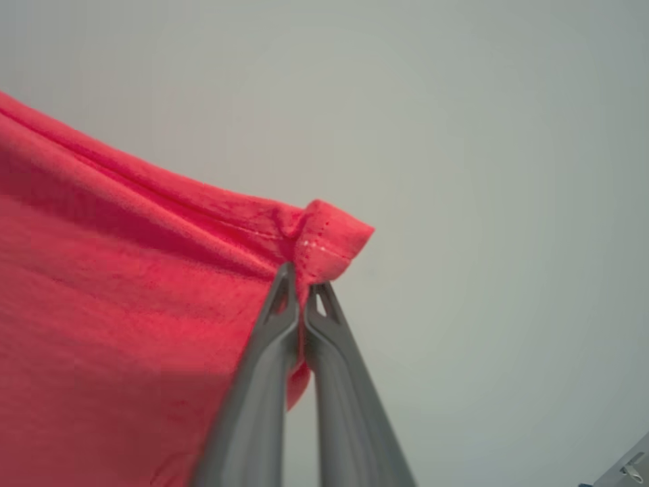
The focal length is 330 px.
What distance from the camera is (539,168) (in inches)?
9.67

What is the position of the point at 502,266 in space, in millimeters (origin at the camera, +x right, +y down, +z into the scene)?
(142, 18, 280)

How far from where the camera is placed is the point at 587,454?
359 mm

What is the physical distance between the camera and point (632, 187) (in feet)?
0.816

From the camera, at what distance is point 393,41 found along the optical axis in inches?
12.50

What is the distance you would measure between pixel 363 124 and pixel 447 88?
3.21 inches

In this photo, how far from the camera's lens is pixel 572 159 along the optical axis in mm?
240

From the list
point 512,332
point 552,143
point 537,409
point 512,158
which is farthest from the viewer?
point 537,409

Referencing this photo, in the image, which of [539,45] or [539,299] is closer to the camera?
[539,299]

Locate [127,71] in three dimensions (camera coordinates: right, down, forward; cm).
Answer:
(-20.1, -17.7, 31.6)

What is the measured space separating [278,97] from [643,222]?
32.2 centimetres

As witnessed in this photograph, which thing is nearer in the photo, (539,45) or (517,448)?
(539,45)

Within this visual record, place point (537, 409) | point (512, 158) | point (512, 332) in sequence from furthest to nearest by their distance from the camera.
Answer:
point (537, 409), point (512, 332), point (512, 158)

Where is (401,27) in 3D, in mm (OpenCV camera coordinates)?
(72, -204, 317)

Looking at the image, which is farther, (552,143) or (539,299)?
(539,299)

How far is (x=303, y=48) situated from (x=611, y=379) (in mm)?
420

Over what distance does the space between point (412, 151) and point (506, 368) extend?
0.218 m

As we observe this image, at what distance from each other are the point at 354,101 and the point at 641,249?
0.867ft

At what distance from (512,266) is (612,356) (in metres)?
0.138

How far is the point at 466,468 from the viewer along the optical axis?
14.75 inches

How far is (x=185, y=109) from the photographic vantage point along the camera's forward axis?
1.105 ft

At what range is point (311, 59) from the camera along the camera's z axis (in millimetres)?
320

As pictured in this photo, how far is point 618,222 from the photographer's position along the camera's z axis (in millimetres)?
259
